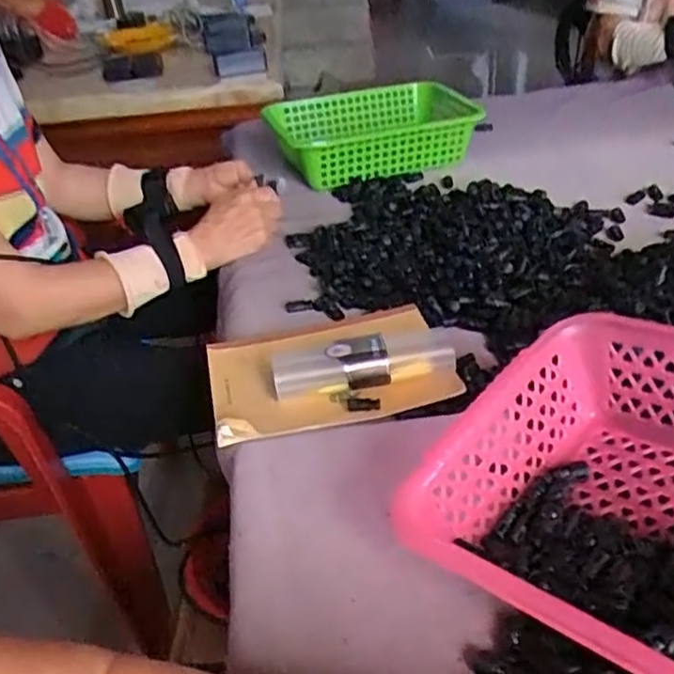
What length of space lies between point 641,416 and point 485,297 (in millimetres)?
236

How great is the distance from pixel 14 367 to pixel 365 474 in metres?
0.46

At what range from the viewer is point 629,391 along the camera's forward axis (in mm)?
458

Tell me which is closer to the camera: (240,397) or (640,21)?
(240,397)

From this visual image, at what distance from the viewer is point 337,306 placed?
708mm

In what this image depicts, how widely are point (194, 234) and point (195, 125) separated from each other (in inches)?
38.43

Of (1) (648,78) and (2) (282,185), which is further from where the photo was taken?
(1) (648,78)

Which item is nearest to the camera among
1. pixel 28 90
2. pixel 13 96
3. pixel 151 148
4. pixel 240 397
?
pixel 240 397

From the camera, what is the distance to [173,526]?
863 millimetres

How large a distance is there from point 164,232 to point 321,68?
1784 millimetres

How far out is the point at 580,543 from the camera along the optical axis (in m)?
0.39

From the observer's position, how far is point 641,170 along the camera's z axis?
964 millimetres

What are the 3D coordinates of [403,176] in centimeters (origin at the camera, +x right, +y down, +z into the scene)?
(9.5, -22.7, 96.3)

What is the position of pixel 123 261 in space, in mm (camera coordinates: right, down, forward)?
(-233, -82, 750)

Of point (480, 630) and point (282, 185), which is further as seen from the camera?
point (282, 185)

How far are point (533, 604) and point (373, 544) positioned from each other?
0.14 m

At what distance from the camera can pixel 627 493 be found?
0.42 meters

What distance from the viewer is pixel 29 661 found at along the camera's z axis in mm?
291

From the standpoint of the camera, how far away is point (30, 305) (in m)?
0.67

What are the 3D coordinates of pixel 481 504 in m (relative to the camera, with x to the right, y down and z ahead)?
(0.092, 0.106, 0.421)

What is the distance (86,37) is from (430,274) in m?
1.85

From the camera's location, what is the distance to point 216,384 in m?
0.59

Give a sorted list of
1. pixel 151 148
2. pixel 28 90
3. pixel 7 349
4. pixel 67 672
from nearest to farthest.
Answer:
1. pixel 67 672
2. pixel 7 349
3. pixel 151 148
4. pixel 28 90
